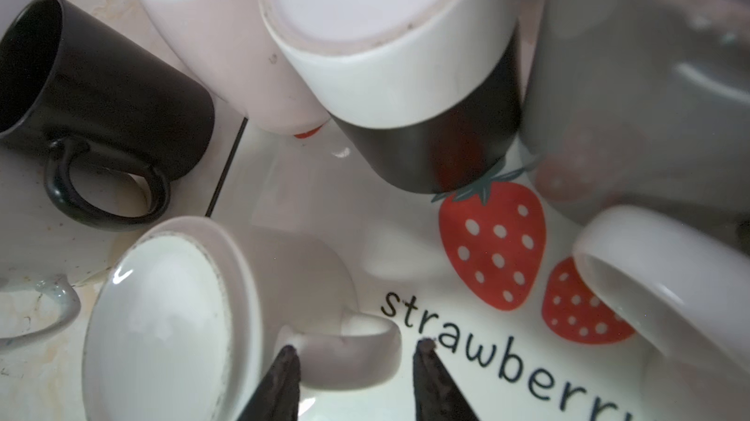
Operator: Which side edge of the image, right or left, would the white mug at (210, 295) reach first if pushed sideways along the shortest route out?
Robot: left
Operator: Going left to right through the image, is the black mug at (79, 93) the first of the white mug at (210, 295) and the black mug at (79, 93) you would count?
Robot: yes
Operator: Would the camera flash's light be weaker by the time it reached the black mug at (79, 93) than at the white mug at (210, 295)?
Robot: yes
Operator: If I flick the black mug at (79, 93) sideways toward whichever left-or-right border of the image is farthest, does it go left or right?
Robot: right
